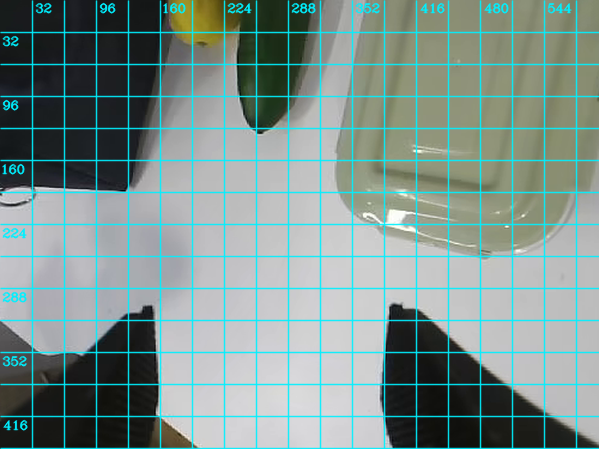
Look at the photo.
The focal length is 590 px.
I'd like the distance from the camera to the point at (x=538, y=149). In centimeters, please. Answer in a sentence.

The distance from the camera to the point at (x=538, y=149) comes out to 23 cm.

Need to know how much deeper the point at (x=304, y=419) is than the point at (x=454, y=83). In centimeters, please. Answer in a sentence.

The additional distance from the camera to the point at (x=304, y=419), beyond the point at (x=454, y=83), is 12 cm.

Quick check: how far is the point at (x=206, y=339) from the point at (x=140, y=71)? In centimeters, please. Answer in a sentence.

The point at (x=206, y=339) and the point at (x=140, y=71) are 20 cm apart.

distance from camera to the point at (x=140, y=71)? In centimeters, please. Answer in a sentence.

The photo places the point at (x=140, y=71) at a depth of 42 cm.

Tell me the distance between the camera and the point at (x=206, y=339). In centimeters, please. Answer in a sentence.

Measured from the camera, the point at (x=206, y=339) is 41 cm away.

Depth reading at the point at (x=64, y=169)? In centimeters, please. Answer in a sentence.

Measured from the camera, the point at (x=64, y=169) is 40 cm away.

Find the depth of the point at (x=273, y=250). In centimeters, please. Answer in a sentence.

The distance between the lens and the point at (x=273, y=250) is 38 cm.

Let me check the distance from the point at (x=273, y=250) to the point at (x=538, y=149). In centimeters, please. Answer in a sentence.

Measured point to point, the point at (x=273, y=250) and the point at (x=538, y=149) are 19 cm apart.

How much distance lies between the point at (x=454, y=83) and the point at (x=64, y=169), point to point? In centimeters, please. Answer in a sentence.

The point at (x=454, y=83) and the point at (x=64, y=169) sit about 27 cm from each other.

